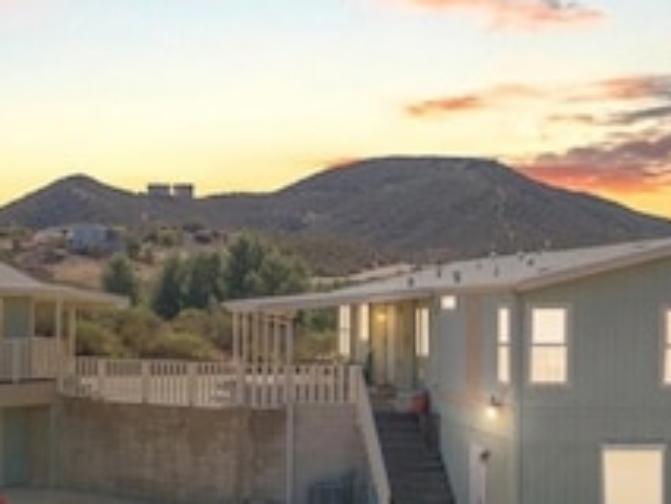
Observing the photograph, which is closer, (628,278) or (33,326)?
(628,278)

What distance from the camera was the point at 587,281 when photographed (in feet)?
64.8

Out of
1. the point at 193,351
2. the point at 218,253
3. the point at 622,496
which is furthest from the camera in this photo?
the point at 218,253

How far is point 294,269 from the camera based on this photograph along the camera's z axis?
5133cm

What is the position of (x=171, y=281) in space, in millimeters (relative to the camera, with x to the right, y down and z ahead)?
(-6134, 1144, 51044)

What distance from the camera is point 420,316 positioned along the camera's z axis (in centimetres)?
2743

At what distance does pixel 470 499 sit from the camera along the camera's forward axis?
21.7 metres

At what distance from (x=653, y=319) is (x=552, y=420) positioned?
2.15m

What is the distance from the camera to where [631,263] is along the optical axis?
64.5ft

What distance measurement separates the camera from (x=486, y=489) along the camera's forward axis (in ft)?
68.3

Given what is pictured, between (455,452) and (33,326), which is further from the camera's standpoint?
(33,326)

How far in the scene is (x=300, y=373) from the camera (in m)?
25.3

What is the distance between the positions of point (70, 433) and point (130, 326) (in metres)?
11.9

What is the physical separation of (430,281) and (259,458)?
4777mm

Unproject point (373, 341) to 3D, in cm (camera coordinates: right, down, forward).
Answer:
(89, 211, 3169)

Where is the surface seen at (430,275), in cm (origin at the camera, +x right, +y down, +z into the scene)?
(200, 51, 2855)

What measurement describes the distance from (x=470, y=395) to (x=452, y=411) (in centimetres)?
138

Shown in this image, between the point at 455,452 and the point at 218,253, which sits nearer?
the point at 455,452

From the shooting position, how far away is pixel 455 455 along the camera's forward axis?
22981 millimetres

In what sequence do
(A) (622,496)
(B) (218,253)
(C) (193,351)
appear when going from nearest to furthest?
(A) (622,496) < (C) (193,351) < (B) (218,253)

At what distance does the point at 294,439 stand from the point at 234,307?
715 centimetres

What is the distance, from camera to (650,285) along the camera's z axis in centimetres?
1994

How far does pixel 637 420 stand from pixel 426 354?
730 centimetres
